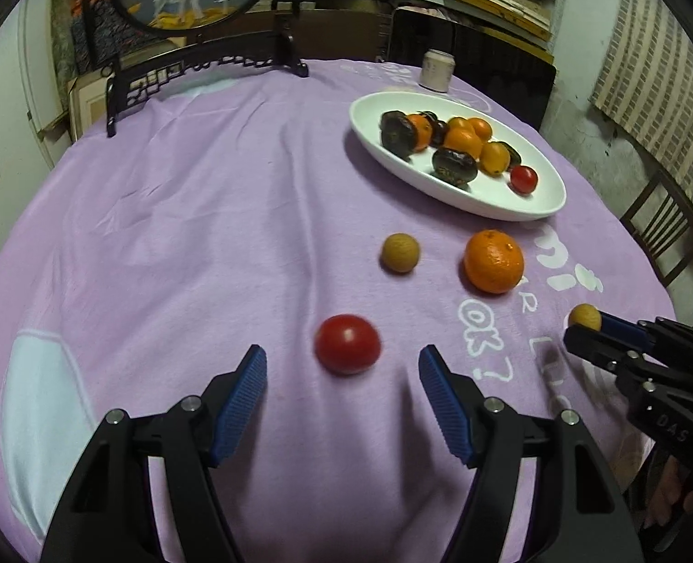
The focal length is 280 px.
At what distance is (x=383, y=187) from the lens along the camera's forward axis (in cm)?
23.3

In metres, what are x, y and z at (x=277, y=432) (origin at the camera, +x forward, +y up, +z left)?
(0.115, -0.071, 0.032)

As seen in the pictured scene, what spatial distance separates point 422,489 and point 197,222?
8.59 inches

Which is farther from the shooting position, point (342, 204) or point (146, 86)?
point (146, 86)

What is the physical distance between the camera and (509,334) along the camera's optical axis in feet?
0.533

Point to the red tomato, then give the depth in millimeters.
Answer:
(347, 343), 127 millimeters

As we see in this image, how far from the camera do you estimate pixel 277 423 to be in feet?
0.387

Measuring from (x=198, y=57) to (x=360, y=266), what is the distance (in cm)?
50.8

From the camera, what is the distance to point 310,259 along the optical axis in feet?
0.573

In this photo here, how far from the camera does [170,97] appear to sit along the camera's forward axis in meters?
0.363

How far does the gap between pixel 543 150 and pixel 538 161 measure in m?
0.131

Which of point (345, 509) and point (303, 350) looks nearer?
point (345, 509)

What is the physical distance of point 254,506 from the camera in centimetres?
9.2

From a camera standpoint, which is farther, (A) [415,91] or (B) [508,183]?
(A) [415,91]

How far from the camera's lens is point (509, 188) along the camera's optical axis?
0.254 m

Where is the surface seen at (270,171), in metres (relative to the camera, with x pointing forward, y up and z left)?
(0.225, 0.096, 0.066)

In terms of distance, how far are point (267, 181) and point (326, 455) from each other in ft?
0.663

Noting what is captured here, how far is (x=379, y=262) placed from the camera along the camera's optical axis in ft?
0.602
